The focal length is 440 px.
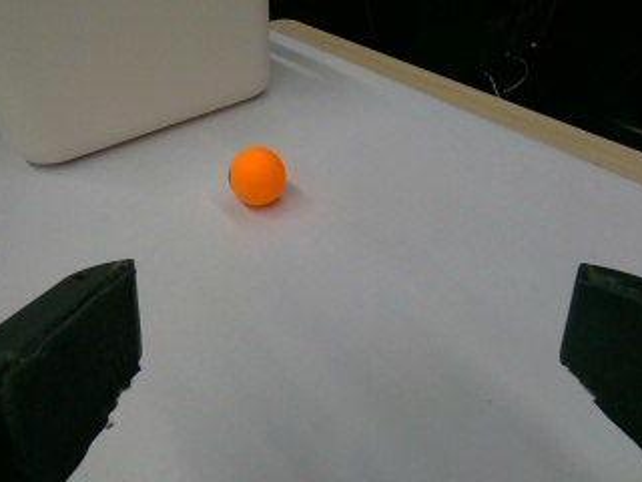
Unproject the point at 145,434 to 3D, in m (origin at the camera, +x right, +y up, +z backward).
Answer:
(-0.078, -0.087, -0.191)

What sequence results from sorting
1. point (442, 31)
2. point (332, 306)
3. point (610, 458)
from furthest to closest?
point (442, 31) > point (332, 306) > point (610, 458)

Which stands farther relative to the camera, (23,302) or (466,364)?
(23,302)

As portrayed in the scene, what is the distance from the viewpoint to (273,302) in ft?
0.807

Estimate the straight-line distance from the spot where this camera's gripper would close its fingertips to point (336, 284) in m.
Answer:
0.145

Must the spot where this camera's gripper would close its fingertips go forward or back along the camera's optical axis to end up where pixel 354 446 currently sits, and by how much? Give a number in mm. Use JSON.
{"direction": "forward", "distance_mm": 75}

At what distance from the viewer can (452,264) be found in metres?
0.267

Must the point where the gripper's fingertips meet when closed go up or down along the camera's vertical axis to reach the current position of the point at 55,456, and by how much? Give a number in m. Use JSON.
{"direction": "down", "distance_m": 0.020}

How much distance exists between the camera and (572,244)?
0.917 feet

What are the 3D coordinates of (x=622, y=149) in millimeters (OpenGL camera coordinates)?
(271, 82, -398)

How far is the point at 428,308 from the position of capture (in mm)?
242

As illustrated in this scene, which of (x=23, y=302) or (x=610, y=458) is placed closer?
(x=610, y=458)

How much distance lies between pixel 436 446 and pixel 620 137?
4.641 feet

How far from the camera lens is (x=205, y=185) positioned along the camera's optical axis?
32.8 centimetres

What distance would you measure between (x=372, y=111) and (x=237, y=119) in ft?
0.416

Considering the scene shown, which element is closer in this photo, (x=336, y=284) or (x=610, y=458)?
(x=610, y=458)

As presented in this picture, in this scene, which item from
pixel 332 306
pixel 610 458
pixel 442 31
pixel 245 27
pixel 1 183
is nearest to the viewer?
pixel 610 458

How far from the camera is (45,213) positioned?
0.998 feet

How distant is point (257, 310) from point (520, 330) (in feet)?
0.461

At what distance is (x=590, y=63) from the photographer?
4.221 ft

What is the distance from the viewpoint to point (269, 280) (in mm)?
259

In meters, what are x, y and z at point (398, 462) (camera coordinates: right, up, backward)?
(0.032, -0.093, -0.183)

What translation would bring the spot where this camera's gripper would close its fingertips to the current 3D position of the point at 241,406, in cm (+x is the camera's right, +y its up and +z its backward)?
(-4.2, -7.0, -8.8)

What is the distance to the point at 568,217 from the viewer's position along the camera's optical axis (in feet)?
0.982

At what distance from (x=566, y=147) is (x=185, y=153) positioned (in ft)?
1.087

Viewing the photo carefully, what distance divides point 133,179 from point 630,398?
1.102 feet

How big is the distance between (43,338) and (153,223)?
26.1cm
